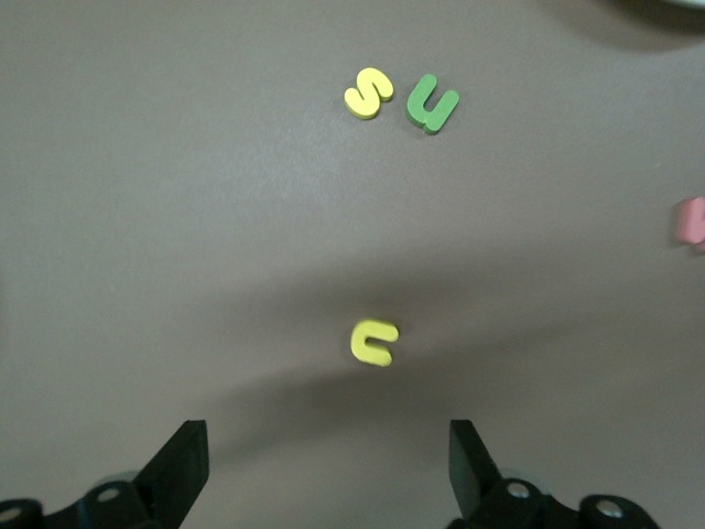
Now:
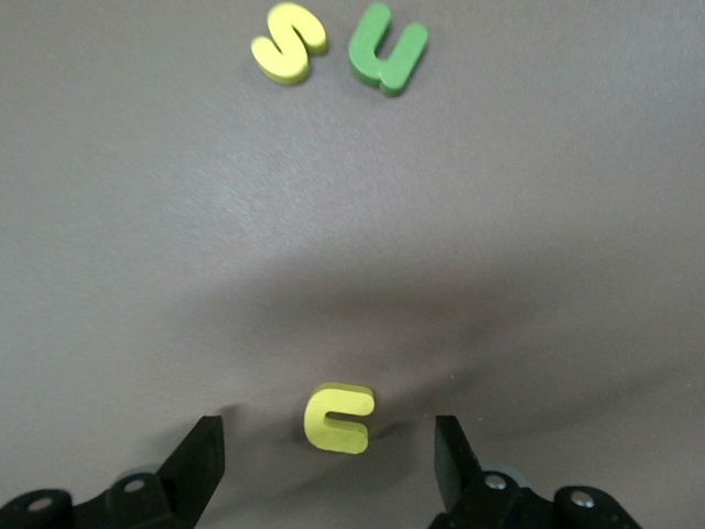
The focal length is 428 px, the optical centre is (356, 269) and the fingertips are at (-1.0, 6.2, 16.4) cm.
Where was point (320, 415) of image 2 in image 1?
[362, 338]
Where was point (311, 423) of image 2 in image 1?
[356, 343]
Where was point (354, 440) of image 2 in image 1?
[382, 357]
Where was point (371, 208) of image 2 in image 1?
[408, 207]
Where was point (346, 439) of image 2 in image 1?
[377, 356]
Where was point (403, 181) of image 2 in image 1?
[432, 190]
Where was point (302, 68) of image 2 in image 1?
[375, 110]
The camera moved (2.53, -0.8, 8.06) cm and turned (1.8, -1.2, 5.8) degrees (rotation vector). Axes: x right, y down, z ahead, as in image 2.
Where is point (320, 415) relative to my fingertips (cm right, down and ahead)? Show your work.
Same point in image 1: (362, 338)
Lens distortion: small
Without the rotation = (362, 338) rotated by (-1.8, 1.2, -5.8) degrees = (379, 350)
Parallax in y = 350 − 415 = -65 px
Pixels from centre = 350 − 269 = 81 px
Depth = (focal length × move down − pixels from centre × move ahead) ÷ parallax = (428 × (-0.8) − 81 × 8.06) ÷ (-65) = (-342.4 − 652.86) ÷ (-65) = -995.26 ÷ (-65) = 15.3 cm
Right of the camera = (x − centre x) × depth ÷ focal length = (320 − 356) × 15.3 ÷ 428 = -1.3 cm
Down from the camera = (y − centre y) × depth ÷ focal length = (415 − 269) × 15.3 ÷ 428 = 5.2 cm
From the fingertips = (right, down, depth) − fingertips = (-1.3, 5.2, 15.3) − (-1.0, 6.2, 16.4) = (-0.3, -1.0, -1.1) cm
Between the fingers? maybe
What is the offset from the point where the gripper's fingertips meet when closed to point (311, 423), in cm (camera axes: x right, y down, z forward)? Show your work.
Same point in image 1: (356, 343)
Lens distortion: small
Without the rotation = (356, 343) rotated by (-1.8, 1.2, -5.8) degrees = (373, 356)
Parallax in y = 356 − 423 = -67 px
Pixels from centre = 356 − 269 = 87 px
Depth = (focal length × move down − pixels from centre × move ahead) ÷ parallax = (428 × (-0.8) − 87 × 8.06) ÷ (-67) = (-342.4 − 701.22) ÷ (-67) = -1043.62 ÷ (-67) = 15.6 cm
Right of the camera = (x − centre x) × depth ÷ focal length = (311 − 356) × 15.6 ÷ 428 = -1.6 cm
Down from the camera = (y − centre y) × depth ÷ focal length = (423 − 269) × 15.6 ÷ 428 = 5.6 cm
From the fingertips = (right, down, depth) − fingertips = (-1.6, 5.6, 15.6) − (-1.0, 6.2, 16.4) = (-0.6, -0.6, -0.8) cm
Between the fingers? yes
